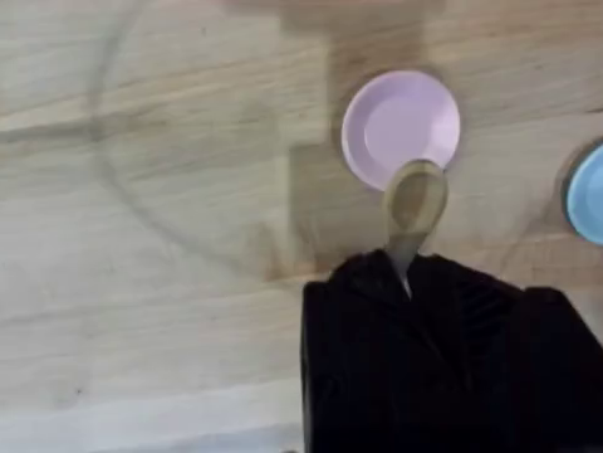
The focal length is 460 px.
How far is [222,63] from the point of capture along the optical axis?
300 mm

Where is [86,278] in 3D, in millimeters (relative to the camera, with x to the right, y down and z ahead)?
(-163, 40, 345)

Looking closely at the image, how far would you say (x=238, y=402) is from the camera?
15.16 inches

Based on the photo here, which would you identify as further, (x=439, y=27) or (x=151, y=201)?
(x=151, y=201)

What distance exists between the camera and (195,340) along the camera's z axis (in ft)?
1.20

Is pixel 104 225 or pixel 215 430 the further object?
pixel 215 430

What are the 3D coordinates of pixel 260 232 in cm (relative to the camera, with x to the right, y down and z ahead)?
(-3.0, 0.4, 33.8)

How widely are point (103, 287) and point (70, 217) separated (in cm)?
5.9

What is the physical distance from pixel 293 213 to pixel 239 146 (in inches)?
2.41

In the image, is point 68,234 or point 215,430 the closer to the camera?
point 68,234

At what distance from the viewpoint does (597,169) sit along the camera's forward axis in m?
0.33

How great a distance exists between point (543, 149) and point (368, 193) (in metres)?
0.13

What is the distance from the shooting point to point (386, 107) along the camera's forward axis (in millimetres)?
304

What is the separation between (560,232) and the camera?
1.138ft

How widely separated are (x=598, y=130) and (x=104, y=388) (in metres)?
0.43

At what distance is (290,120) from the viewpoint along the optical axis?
313 millimetres

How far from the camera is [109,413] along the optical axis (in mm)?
384

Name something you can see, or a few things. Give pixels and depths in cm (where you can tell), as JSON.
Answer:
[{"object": "pink plate", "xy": [401, 120], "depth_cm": 30.8}, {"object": "utensil", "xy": [412, 206]}]
